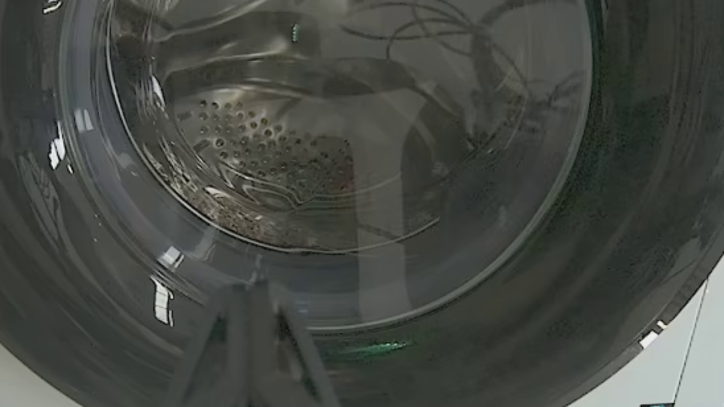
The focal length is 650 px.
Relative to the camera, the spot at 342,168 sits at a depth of 374 mm.
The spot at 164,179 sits 372 mm from the camera.
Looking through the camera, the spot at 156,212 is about 380 mm away.
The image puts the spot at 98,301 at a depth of 355 mm.
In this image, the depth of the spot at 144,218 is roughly 379 mm.
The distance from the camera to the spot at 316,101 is 357 mm.
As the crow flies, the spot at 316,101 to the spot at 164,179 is 102 mm.
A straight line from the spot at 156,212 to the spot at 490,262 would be 197 mm long.
